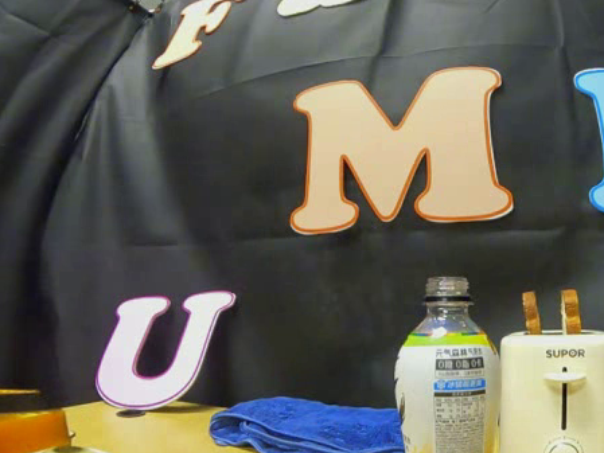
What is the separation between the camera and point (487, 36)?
2.594ft

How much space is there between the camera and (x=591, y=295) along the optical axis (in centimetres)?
55.3

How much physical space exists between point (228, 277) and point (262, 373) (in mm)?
236

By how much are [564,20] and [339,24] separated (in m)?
0.513

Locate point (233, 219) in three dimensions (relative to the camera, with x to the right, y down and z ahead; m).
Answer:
(-0.150, -0.021, 0.941)

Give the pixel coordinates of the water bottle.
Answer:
(447,422)

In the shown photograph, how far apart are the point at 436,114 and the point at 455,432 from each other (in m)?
0.695

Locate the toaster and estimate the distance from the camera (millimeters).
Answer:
[561,403], 310 millimeters

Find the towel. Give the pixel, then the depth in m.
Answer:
(307, 429), 0.526 m

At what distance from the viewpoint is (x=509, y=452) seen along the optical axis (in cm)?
33.6

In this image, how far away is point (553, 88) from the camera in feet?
2.240

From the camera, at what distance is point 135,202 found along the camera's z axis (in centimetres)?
110.3

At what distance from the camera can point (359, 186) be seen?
814 millimetres

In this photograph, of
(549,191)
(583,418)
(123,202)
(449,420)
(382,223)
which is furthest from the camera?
(123,202)

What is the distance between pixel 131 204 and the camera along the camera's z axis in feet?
3.632

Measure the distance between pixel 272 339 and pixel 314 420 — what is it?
28.3 centimetres

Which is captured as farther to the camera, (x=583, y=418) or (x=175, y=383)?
(x=175, y=383)

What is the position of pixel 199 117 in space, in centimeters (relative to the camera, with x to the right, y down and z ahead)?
(-27.8, -31.6, 106.8)

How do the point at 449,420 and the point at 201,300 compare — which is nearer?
the point at 449,420

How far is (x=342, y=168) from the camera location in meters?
0.841
